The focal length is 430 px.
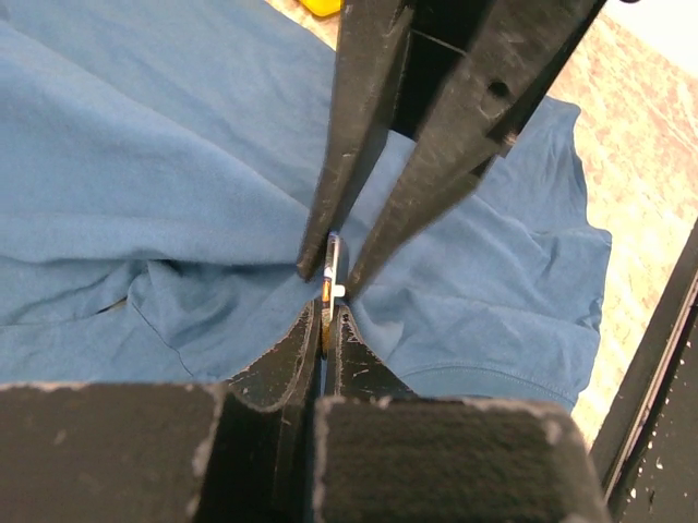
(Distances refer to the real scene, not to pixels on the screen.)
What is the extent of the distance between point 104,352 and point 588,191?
41.6cm

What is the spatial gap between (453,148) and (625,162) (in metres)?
0.411

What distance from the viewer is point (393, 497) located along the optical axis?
0.029m

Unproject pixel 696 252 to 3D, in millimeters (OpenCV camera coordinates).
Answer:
(336, -12, 406)

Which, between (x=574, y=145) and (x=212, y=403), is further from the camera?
(x=574, y=145)

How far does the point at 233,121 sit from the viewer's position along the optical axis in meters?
0.333

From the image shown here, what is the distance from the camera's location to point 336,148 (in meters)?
0.132

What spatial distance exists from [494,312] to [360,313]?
0.092 meters

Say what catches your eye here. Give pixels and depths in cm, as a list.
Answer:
- brooch [331, 281]: 13.9 cm

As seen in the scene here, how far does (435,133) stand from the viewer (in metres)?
0.122

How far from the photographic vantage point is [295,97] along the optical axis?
36.1 centimetres

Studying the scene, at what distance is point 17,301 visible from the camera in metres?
0.233

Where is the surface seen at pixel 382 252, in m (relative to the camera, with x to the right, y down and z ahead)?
(0.011, -0.004, 0.137)

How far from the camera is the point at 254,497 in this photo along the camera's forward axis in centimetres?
5.1

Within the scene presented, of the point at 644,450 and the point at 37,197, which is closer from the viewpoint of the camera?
the point at 37,197

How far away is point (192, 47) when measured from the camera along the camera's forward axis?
14.10 inches

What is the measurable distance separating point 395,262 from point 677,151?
387 mm

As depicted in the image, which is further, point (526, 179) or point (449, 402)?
point (526, 179)
